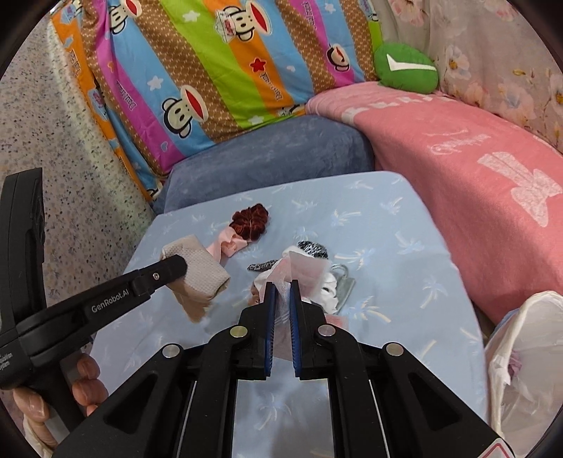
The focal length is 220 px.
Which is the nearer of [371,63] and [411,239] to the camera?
[411,239]

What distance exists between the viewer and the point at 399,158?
19.42 inches

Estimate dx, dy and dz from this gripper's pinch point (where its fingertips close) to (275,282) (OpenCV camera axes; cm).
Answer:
(-0.6, -0.9, 0.1)

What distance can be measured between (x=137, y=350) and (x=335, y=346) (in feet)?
1.20

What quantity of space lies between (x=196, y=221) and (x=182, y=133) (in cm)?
53.2

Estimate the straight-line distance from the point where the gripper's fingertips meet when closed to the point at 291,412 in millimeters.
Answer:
157

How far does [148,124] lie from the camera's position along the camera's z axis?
0.67m

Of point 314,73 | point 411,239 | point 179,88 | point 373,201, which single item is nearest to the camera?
point 411,239

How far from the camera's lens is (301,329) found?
0.267ft

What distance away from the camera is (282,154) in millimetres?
652

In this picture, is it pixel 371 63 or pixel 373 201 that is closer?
pixel 373 201

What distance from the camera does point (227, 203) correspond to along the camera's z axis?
496 millimetres

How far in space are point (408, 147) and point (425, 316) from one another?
0.41 metres

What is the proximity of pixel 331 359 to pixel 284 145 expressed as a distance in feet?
2.35

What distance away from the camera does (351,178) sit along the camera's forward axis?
437mm

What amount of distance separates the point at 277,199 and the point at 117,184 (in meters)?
0.70

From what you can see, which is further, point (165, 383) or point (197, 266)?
point (197, 266)

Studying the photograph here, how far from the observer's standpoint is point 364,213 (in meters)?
0.35

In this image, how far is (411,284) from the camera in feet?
0.80

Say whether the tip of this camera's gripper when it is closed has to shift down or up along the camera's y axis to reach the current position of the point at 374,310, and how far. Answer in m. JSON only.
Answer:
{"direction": "down", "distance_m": 0.053}

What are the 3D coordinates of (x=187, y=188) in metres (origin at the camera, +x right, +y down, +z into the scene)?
(-0.303, -0.152, 0.629)

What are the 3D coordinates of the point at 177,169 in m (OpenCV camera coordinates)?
(-0.450, -0.287, 0.818)

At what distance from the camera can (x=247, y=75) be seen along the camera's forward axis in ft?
2.29

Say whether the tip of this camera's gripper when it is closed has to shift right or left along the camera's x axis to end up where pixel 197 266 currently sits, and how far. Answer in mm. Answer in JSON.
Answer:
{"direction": "left", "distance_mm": 75}

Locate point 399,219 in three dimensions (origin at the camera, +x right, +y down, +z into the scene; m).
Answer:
(0.193, -0.029, 0.326)

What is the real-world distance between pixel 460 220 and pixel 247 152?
68.8 cm

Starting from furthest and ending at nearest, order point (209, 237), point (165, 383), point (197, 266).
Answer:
1. point (209, 237)
2. point (197, 266)
3. point (165, 383)
